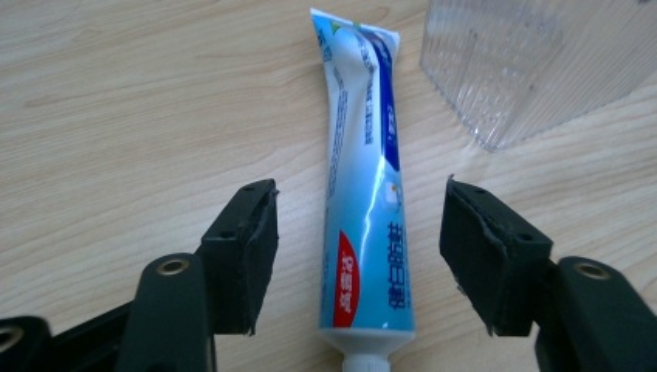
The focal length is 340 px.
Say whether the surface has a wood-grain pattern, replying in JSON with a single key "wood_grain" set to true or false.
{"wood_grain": true}

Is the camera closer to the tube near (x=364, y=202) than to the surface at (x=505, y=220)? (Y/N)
N

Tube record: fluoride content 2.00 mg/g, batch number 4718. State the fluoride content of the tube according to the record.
2.00 mg/g

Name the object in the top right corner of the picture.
A clear ridged plastic object

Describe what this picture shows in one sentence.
A blue and white tube with a white cap lies on a light wood-grain surface between two black gripper fingers, with a clear ridged plastic object behind it.

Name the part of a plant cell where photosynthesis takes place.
The chloroplast

